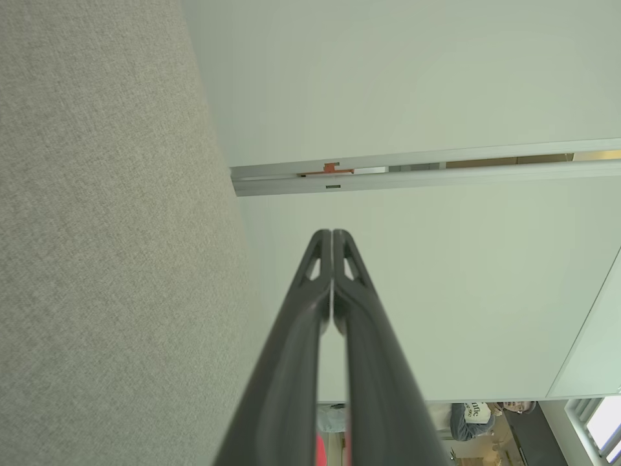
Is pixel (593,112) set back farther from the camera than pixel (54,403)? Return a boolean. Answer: True
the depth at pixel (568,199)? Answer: Close to 74.0 cm.
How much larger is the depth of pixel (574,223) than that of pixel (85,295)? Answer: Pixel (574,223) sits 57.9 cm further back.
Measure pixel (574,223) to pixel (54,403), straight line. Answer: It comes to 102.7 cm.
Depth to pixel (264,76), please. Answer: Pixel (264,76) sits about 64.1 cm away.
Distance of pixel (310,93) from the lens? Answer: The depth is 65.3 cm.
